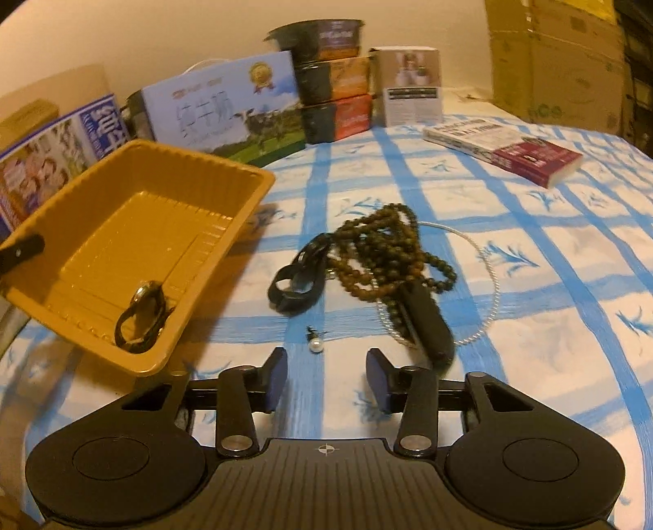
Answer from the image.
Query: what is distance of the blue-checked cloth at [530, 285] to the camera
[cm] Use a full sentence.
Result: Seen from the camera, the blue-checked cloth at [530, 285] lies at a depth of 20.7cm.
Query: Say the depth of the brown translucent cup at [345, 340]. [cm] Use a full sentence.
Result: I don't see a brown translucent cup.
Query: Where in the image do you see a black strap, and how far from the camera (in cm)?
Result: [294, 281], 23.2cm
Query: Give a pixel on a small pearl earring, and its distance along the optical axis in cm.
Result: [315, 342], 20.1cm
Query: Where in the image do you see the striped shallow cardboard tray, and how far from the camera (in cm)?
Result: I can't find the striped shallow cardboard tray in this picture.
